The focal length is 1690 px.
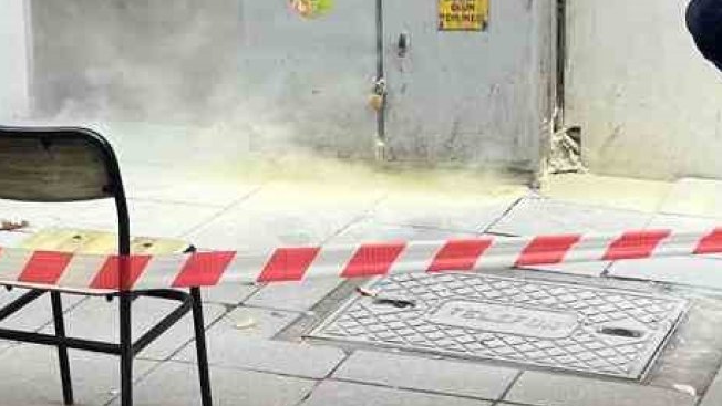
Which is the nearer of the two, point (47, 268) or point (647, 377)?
point (47, 268)

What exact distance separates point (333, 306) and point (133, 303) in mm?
734

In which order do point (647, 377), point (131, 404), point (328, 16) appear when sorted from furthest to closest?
point (328, 16)
point (647, 377)
point (131, 404)

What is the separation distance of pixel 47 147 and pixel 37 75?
16.3 feet

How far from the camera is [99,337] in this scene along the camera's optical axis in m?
5.77

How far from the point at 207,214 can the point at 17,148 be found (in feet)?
10.1

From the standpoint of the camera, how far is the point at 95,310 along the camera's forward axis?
6075 millimetres

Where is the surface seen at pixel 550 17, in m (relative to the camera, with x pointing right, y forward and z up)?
(0.86, 7.70, 0.85)

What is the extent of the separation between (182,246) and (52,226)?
2.57m

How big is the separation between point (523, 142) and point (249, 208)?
1.26 metres

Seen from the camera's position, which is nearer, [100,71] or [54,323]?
[54,323]

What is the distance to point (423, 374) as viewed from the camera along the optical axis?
542 centimetres

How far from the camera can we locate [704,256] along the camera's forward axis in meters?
6.64

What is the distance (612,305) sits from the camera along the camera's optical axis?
6106 mm

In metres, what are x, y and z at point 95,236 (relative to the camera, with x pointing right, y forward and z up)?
(-0.77, 4.89, -0.10)

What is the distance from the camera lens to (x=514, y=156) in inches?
299

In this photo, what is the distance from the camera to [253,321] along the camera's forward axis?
234 inches

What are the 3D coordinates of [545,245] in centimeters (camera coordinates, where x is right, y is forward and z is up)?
(61, 568, -14)

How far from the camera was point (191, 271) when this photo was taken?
4.65m

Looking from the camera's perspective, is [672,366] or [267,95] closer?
[672,366]

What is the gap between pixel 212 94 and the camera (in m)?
8.77

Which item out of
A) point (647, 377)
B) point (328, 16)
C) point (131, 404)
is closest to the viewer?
point (131, 404)

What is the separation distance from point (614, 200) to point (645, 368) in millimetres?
2179
